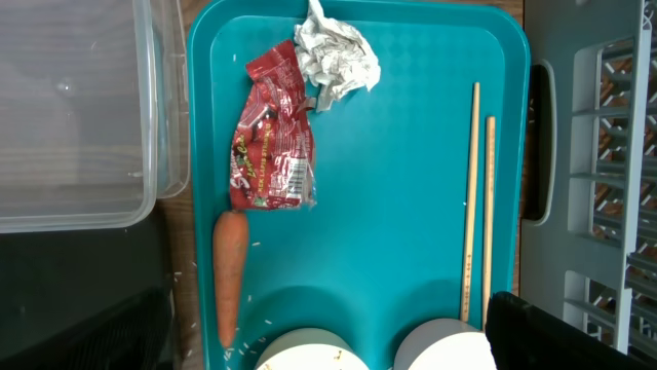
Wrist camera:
Question: As a diptych made by cutting this image in two, which panel shows the chopstick at (466, 284), right or left?
Answer: Right.

Question: If the camera wanted to lean toward the chopstick at (466, 284), which way would it lean, right or left?
Answer: Right.

Question: Would the chopstick at (466, 284) have a smaller row number than the carrot at (231, 227) in an image array where row 0 is the top?
Answer: No.

